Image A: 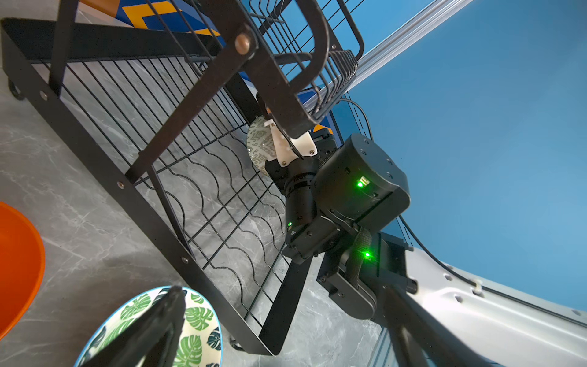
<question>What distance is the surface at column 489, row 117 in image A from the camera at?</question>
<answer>Maybe 51.4 centimetres.</answer>
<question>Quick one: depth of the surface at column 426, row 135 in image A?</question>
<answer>The surface at column 426, row 135 in image A sits about 59.3 centimetres away.</answer>
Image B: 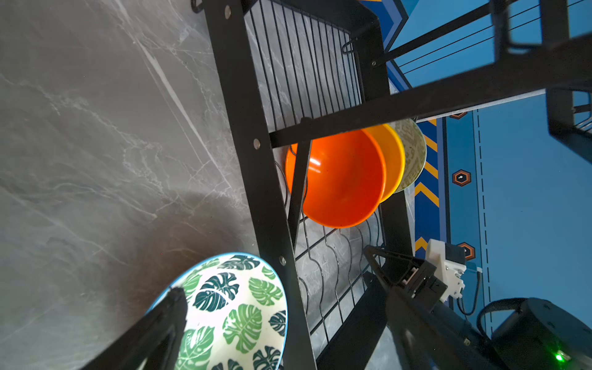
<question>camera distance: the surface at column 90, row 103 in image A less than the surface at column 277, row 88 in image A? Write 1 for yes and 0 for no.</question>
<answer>0</answer>
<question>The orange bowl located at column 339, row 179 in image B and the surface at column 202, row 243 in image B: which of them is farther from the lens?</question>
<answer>The orange bowl located at column 339, row 179 in image B is further.</answer>
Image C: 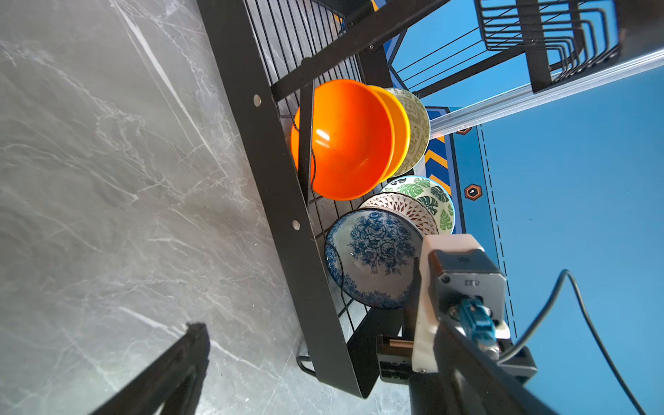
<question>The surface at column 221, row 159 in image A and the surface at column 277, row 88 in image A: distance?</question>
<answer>About 28.5 centimetres, straight-line.</answer>
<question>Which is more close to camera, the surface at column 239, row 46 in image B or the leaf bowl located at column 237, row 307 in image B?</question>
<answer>Pretty sure it's the surface at column 239, row 46 in image B.</answer>
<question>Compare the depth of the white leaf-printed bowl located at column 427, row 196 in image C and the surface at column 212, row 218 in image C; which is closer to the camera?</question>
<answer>The surface at column 212, row 218 in image C is closer to the camera.</answer>
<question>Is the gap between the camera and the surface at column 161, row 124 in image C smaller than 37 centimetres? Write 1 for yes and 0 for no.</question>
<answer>1</answer>
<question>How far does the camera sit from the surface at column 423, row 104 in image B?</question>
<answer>Estimated at 8.6 centimetres.</answer>
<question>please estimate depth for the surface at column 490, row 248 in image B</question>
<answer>That's 54.7 centimetres.</answer>
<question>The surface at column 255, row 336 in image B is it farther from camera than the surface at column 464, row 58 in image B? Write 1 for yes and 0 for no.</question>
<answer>0</answer>
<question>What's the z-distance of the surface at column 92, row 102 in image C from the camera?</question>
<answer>It's roughly 14.8 centimetres from the lens.</answer>
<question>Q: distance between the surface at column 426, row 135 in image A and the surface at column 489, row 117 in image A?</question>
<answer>Somewhere around 13.2 centimetres.</answer>
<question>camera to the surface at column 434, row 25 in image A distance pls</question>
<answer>I'd say 56.7 centimetres.</answer>
